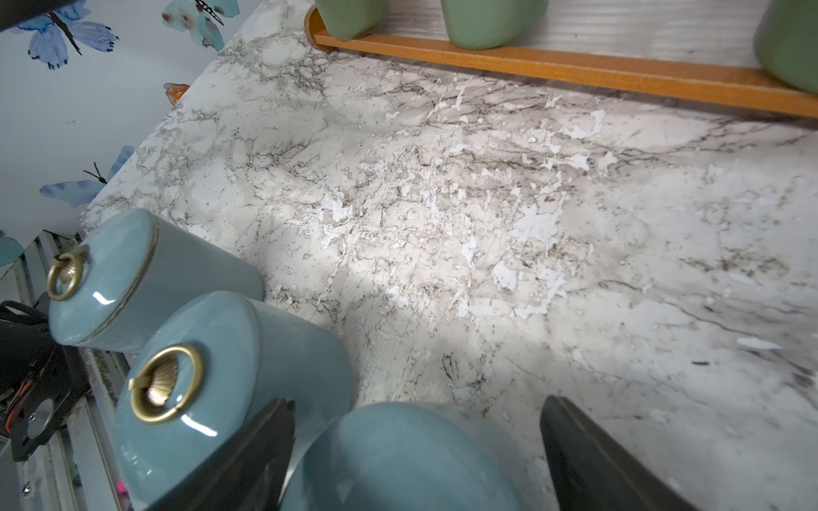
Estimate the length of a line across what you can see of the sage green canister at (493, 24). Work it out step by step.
True size: about 6.5 cm
Opposite edges: (445, 24), (535, 24)
Size in pixels = 535 - 445 = 90 px
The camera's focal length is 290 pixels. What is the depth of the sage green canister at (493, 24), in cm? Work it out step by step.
Depth = focal length * true size / size in pixels = 290 * 6.5 / 90 = 20.9 cm
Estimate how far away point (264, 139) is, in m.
0.331
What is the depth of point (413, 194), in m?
0.216
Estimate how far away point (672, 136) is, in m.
0.163
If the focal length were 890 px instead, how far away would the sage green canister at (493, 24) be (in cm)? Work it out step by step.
Depth = focal length * true size / size in pixels = 890 * 6.5 / 90 = 64.3 cm
